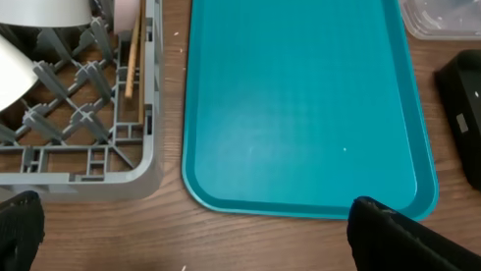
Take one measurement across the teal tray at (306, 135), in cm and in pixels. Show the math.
True size ≈ 30.3 cm
Opposite edges: (188, 71), (415, 83)
Size in pixels = √((415 − 188)² + (83 − 71)²) = 227 px
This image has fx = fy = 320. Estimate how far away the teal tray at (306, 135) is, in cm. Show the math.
Distance = focal length × true size ÷ size in pixels = 320 × 30.3 ÷ 227 = 42.7 cm
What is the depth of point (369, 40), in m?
0.457
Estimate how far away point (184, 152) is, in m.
0.363
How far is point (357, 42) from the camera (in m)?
0.454
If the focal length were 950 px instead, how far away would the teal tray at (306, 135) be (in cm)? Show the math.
Distance = focal length × true size ÷ size in pixels = 950 × 30.3 ÷ 227 = 126.8 cm
